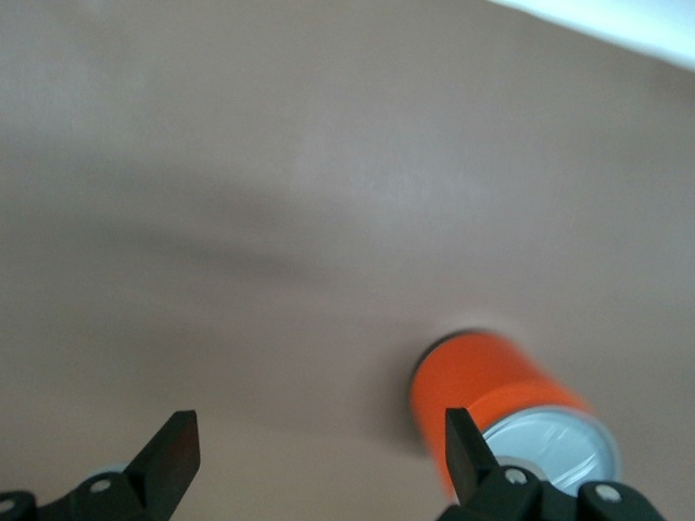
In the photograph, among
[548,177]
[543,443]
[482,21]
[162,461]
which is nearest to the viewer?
[162,461]

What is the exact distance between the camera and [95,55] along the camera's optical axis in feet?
1.699

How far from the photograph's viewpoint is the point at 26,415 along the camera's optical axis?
1.979 ft

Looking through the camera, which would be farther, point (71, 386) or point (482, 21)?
point (71, 386)

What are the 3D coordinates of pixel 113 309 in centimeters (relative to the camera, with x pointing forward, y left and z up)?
(57.9, 32.9, -6.6)

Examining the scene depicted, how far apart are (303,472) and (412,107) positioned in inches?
21.69

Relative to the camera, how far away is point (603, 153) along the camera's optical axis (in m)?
0.563

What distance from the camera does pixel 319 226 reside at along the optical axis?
568mm

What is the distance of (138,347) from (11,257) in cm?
20.4

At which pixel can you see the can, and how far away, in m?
(488, 396), 0.440 m

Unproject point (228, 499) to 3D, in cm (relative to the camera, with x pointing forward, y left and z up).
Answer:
(64.2, 18.7, -36.6)

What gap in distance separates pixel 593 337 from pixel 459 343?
214 millimetres

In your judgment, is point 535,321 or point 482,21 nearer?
point 482,21

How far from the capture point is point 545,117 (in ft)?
1.810

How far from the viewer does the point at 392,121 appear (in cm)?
54.6

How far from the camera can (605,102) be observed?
55.1cm

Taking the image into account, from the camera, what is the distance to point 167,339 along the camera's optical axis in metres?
0.590

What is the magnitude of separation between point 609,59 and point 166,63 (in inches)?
22.35
